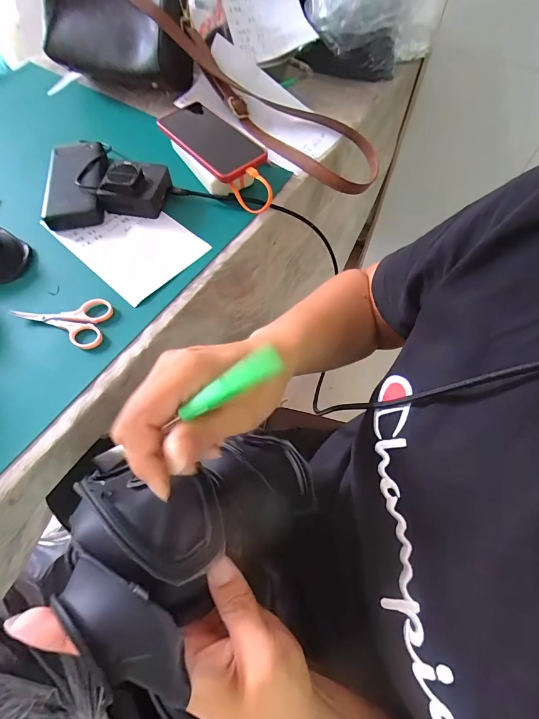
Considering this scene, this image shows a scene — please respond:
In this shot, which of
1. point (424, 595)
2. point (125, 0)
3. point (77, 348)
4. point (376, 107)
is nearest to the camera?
point (424, 595)

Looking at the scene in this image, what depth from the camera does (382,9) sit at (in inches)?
22.09

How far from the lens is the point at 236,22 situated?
597 millimetres

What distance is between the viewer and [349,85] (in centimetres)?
63.2

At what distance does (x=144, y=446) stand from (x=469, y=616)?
0.627 feet

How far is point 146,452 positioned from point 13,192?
21.55 inches

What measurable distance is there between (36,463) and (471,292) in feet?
1.313

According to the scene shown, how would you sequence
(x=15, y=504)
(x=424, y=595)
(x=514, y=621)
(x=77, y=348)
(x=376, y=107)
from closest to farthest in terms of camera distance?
(x=514, y=621)
(x=424, y=595)
(x=15, y=504)
(x=77, y=348)
(x=376, y=107)

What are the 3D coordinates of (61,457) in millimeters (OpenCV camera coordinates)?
(-215, 102, 363)

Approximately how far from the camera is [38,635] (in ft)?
0.550

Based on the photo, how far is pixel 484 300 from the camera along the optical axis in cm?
22.9

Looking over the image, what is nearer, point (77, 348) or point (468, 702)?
point (468, 702)

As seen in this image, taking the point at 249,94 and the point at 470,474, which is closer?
the point at 470,474

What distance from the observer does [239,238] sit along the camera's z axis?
0.466 m

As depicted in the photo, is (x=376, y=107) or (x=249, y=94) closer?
(x=249, y=94)

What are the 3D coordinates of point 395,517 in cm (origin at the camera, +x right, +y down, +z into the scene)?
(8.3, 10.4, 23.1)

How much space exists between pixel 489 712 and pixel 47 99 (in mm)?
942

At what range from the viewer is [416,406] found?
0.794ft

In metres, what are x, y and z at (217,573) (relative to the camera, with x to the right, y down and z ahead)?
(-0.031, 0.128, 0.210)

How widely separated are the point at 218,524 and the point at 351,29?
752 millimetres

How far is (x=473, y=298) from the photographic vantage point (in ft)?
0.773

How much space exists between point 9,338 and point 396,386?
0.419 metres

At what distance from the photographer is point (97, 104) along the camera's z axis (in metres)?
0.630
